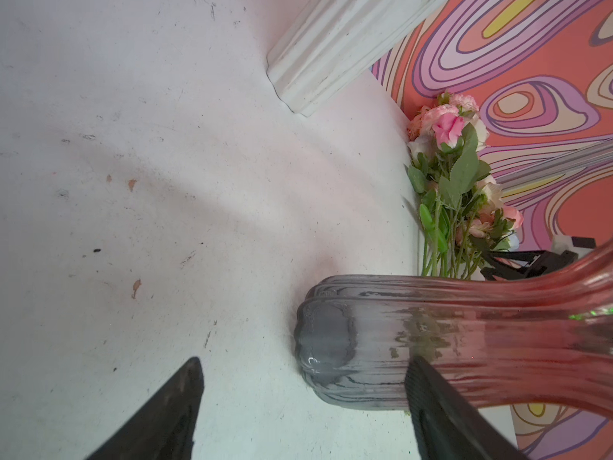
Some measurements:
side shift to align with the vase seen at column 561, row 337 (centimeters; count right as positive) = +11.8
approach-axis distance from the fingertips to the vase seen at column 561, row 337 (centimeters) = 2.0
